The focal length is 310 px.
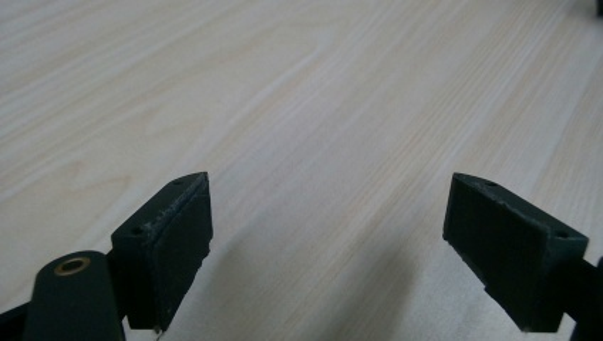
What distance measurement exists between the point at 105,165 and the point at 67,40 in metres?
0.09

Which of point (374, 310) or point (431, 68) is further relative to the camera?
point (431, 68)

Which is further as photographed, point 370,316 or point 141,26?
point 141,26

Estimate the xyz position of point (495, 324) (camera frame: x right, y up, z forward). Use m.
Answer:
(0.067, -0.053, 0.106)

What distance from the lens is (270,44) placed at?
169mm

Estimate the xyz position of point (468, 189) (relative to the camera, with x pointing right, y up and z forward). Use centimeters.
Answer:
(4.6, -0.5, 8.5)

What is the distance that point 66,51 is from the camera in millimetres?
162

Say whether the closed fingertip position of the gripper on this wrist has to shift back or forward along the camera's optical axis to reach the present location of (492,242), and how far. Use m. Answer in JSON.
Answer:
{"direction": "back", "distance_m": 0.036}

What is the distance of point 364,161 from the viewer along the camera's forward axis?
135 millimetres

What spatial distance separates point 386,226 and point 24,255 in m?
0.14

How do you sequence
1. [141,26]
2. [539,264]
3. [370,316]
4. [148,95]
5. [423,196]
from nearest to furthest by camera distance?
[539,264] → [370,316] → [423,196] → [148,95] → [141,26]

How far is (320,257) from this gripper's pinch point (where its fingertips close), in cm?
2.5

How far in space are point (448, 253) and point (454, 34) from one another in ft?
0.43

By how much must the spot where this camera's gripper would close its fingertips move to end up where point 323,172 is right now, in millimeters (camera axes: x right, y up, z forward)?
(0, 7, 18)

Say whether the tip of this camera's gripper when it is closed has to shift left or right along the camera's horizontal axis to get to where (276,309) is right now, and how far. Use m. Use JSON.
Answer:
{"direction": "left", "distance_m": 0.018}

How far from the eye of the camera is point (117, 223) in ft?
0.39

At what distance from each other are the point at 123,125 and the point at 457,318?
157 millimetres

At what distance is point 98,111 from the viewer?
14.3cm

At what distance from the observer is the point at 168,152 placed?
134mm

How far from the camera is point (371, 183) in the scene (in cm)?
13.0

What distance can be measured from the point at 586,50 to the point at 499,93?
0.07 m

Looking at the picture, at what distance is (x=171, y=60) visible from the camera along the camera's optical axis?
160mm

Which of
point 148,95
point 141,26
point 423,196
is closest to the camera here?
point 423,196

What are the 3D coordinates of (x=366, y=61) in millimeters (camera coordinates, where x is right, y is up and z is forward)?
(35, 59, 165)

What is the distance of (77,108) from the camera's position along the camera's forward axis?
0.471 ft

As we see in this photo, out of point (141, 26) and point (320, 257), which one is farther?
point (141, 26)

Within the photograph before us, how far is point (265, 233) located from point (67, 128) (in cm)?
10.3
